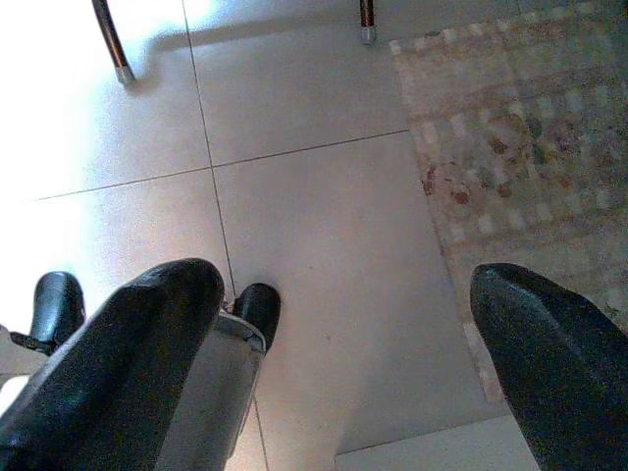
Prompt: Estimate the camera's range to the patterned rug seen at [510, 136]. (in centimetres)
Response: 68.9

Prompt: What's the distance from my viewpoint to the point at [269, 264] in centimetres?
Response: 64.7

Prompt: So how far away from us is the point at [556, 154] in this picture in centimetres?
Response: 68.9

Prompt: Tell me: the point at [588, 432] or the point at [18, 78], which is nearer the camera?
Response: point at [588, 432]

Prompt: Now find how far the point at [18, 78] is from the patterned rug seen at [510, 136]. (in centimetres)
Response: 84.8

Prompt: How long would a straight line from the point at [89, 206] to the point at [556, 154] be in centimetres?
Response: 79.9

Prompt: If I drew a straight line from the point at [588, 432] to the point at [388, 316], how long would it be in centimetres?
Response: 60.1

Prompt: distance from the point at [269, 264] to the point at [346, 132] in centimetres?
Response: 25.9

